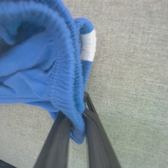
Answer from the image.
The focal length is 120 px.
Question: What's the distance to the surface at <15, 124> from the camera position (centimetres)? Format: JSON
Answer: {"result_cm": 13.7}

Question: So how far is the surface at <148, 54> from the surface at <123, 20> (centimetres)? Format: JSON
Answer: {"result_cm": 3.7}

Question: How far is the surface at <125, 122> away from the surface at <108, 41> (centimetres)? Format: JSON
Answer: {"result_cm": 7.5}

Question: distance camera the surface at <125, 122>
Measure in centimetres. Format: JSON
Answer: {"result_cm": 11.0}

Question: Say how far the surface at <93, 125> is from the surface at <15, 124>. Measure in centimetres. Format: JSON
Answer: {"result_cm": 11.6}

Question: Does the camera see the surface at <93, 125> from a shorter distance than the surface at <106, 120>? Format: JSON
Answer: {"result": true}

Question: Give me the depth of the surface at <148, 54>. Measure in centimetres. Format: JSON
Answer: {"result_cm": 10.2}

